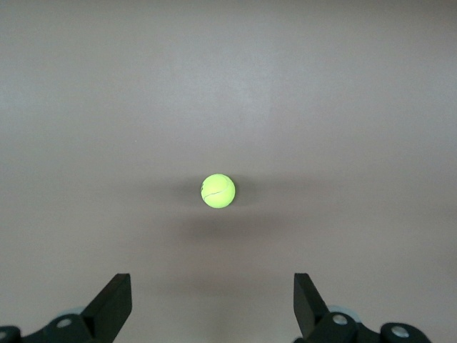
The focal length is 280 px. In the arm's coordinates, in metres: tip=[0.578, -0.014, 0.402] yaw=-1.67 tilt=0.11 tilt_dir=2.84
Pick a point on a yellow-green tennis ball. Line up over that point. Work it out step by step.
Yellow-green tennis ball: at (218, 187)
Spot straight below the gripper: (229, 167)
Error right in the picture ≈ -0.020 m
Error up in the picture ≈ -0.026 m
Picture right, in the arm's axes = (cos(yaw), sin(yaw)) = (cos(-1.67), sin(-1.67)) = (-0.099, -0.995)
Picture up, in the arm's axes = (-sin(yaw), cos(yaw)) = (0.995, -0.099)
Move = error right × picture right + error up × picture up = -0.020 × (-0.099, -0.995) + (-0.026) × (0.995, -0.099) = (-0.024, 0.022) m
New position = tip + move = (0.578, -0.014) + (-0.024, 0.022) = (0.554, 0.008) m
Length of the move = √((-0.024)² + 0.022²) = 0.033 m
Lined up to begin with (within 0.02 m)? 0.033 ≥ 0.02, so no
